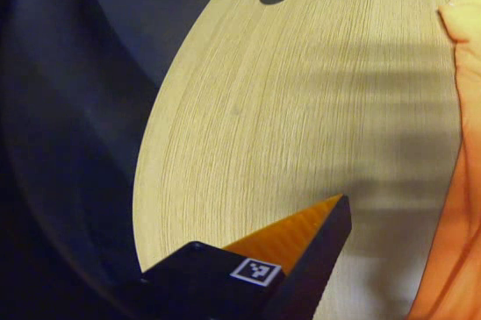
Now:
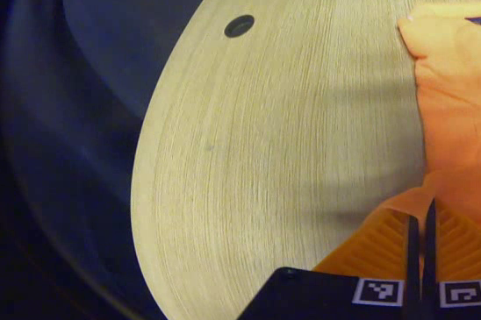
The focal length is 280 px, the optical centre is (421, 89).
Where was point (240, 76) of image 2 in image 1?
[273, 44]
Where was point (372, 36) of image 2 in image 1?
[412, 17]
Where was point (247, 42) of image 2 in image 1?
[283, 10]
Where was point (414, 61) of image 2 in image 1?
[454, 44]
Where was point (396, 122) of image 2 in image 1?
[433, 100]
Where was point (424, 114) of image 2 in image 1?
[462, 94]
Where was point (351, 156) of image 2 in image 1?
[388, 129]
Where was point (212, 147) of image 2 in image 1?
[239, 112]
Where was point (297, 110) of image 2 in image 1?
[334, 81]
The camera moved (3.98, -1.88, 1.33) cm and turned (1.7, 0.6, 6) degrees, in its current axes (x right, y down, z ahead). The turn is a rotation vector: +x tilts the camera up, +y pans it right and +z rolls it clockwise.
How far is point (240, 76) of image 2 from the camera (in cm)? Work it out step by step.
Match in image 1: (273, 44)
Lens distortion: too large to triangulate
Estimated depth ≈ 33.8 cm
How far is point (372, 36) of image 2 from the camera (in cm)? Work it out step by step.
Match in image 1: (412, 17)
Lens distortion: too large to triangulate
Estimated depth ≈ 37.1 cm
